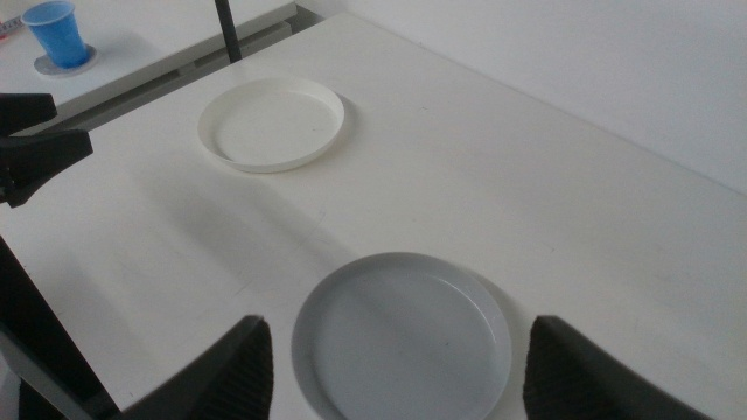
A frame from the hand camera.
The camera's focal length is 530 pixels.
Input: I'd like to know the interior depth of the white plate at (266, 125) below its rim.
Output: Roughly 16 millimetres
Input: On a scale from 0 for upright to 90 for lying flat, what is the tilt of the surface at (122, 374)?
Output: Roughly 90 deg
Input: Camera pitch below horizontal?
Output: Roughly 46 deg
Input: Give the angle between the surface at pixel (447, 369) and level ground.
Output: Roughly 0 deg
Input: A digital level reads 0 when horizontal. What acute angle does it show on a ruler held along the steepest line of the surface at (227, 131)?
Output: Roughly 0 deg
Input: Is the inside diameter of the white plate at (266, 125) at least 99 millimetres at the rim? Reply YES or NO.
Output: YES
